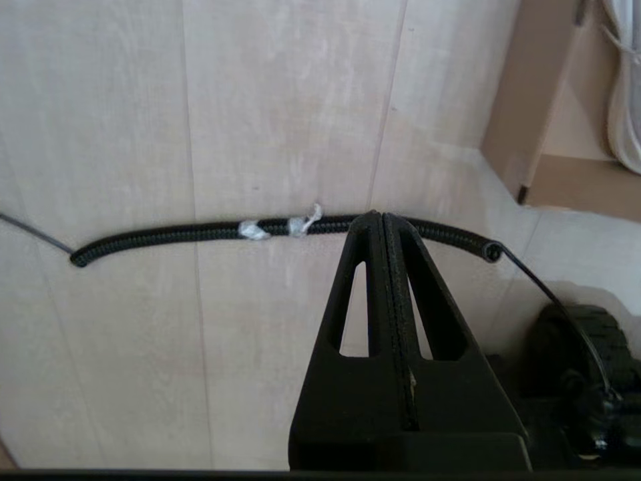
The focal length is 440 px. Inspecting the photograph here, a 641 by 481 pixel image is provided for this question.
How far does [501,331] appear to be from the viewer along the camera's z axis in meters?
0.596

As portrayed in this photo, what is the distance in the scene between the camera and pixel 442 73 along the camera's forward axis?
429 mm

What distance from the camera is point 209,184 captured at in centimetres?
51.4

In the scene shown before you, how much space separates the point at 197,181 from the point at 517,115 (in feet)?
1.135

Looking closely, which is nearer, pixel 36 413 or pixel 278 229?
pixel 278 229

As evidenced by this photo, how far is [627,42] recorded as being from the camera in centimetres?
36.2

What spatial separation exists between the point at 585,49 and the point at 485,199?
175 mm

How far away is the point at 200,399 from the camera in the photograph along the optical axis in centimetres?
73.9

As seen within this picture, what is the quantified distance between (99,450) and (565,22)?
3.235ft

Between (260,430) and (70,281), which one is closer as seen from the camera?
(70,281)

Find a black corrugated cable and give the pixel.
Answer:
(276, 231)

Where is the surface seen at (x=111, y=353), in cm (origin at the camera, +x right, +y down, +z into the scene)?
(-32.6, 17.5, 69.1)

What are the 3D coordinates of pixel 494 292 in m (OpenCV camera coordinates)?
(0.226, 0.067, 0.561)

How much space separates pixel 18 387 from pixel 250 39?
0.710m

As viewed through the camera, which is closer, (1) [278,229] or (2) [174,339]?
(1) [278,229]

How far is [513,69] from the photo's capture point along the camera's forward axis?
0.392 meters

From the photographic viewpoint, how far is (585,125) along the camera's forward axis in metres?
0.437

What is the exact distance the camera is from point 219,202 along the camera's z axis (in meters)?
0.525
